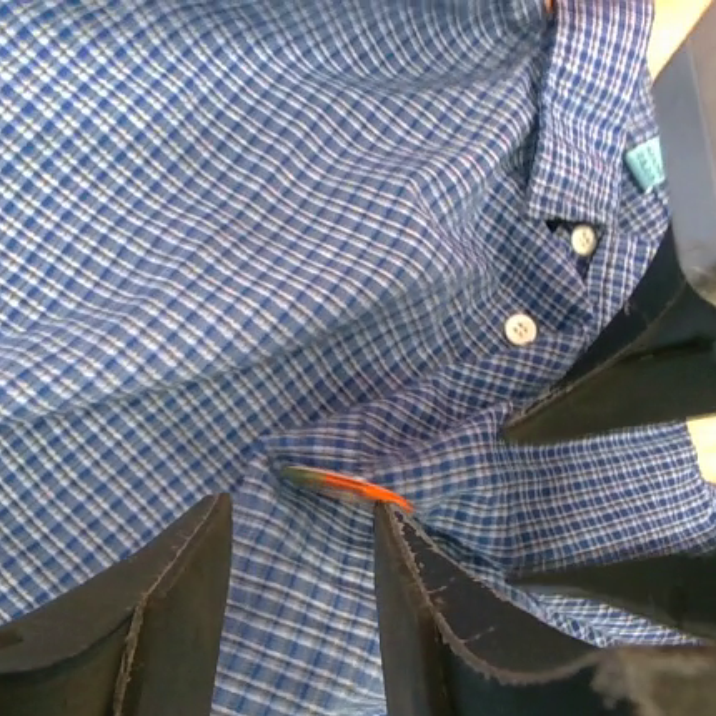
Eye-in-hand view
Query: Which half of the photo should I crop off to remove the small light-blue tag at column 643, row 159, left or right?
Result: right
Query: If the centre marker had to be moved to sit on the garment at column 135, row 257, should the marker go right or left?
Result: left
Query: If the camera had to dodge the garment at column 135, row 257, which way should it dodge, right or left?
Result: right
